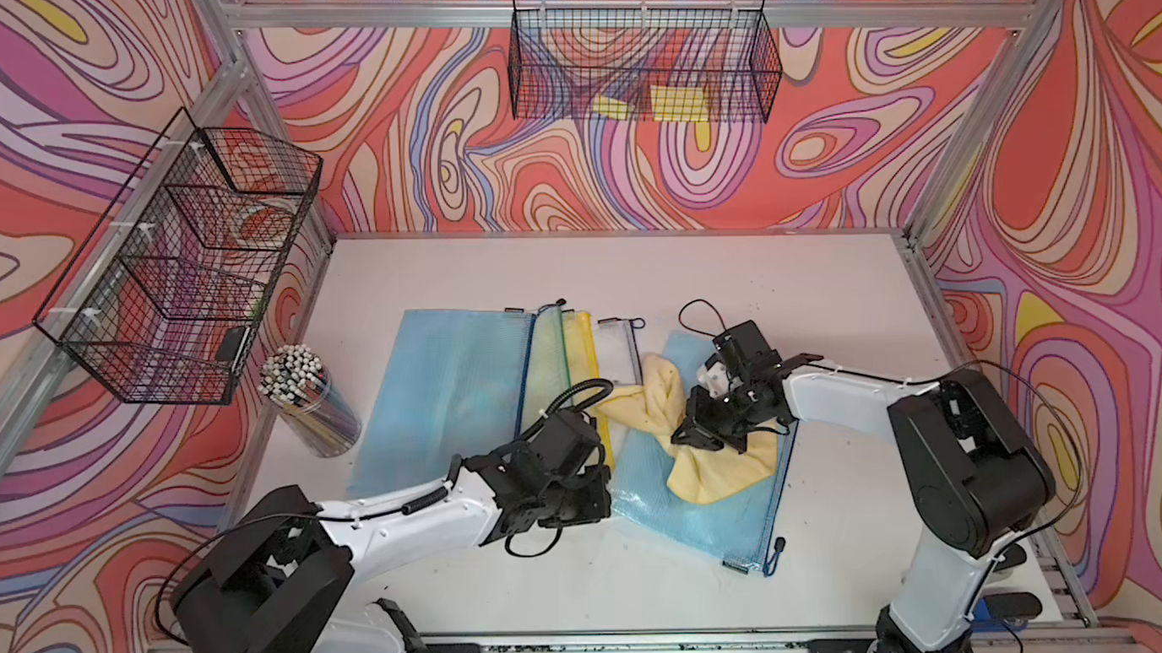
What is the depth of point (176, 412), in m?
0.836
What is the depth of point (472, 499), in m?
0.575
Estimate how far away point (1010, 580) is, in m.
0.823
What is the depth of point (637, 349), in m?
1.054
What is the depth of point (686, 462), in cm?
88.9
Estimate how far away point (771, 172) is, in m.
1.169
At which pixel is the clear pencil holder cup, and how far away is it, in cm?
(295, 380), 80.9 cm
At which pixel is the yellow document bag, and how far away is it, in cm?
(580, 347), 105.2 cm
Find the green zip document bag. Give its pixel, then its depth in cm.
(547, 375), 101.2 cm
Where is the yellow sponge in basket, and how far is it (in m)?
(682, 98), 0.930 m
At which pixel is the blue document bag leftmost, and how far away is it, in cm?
(448, 388), 101.3 cm
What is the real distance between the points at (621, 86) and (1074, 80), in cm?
64.5
